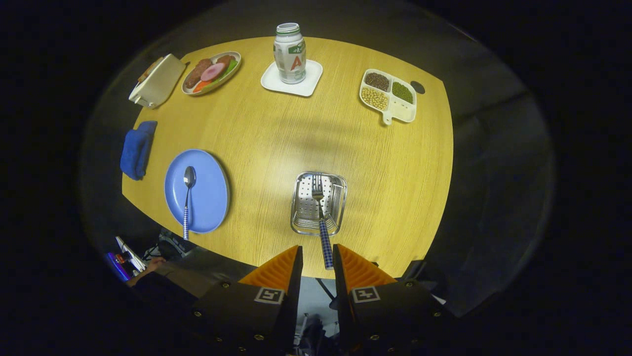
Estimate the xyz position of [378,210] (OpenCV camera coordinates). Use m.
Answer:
(0.130, 0.067, 0.340)

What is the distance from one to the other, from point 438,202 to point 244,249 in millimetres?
513

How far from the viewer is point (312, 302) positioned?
1.112m

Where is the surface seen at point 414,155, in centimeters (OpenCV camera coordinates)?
(22.7, -7.9, 34.0)

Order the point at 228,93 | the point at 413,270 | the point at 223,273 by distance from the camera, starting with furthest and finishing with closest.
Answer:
the point at 223,273, the point at 413,270, the point at 228,93

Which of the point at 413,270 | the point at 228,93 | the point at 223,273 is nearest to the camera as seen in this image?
the point at 228,93

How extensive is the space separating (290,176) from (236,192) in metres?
0.129

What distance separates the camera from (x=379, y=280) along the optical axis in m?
0.080

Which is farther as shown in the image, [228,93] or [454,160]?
[454,160]

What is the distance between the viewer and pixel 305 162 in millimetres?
326

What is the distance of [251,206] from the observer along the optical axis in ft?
1.062

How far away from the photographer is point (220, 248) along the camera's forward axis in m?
0.323

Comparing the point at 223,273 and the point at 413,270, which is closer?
the point at 413,270

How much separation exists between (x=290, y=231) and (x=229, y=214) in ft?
0.476

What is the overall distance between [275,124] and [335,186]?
199 mm

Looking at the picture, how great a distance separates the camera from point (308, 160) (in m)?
0.327

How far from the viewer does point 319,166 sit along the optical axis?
0.328 meters

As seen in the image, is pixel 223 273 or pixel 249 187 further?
pixel 223 273

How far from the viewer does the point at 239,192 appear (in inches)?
12.66

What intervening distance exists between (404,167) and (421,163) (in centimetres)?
5.8

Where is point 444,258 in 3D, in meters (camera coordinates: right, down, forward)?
(0.351, 0.238, 0.306)

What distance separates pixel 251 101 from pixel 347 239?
1.419 ft

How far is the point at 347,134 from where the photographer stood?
1.080 ft
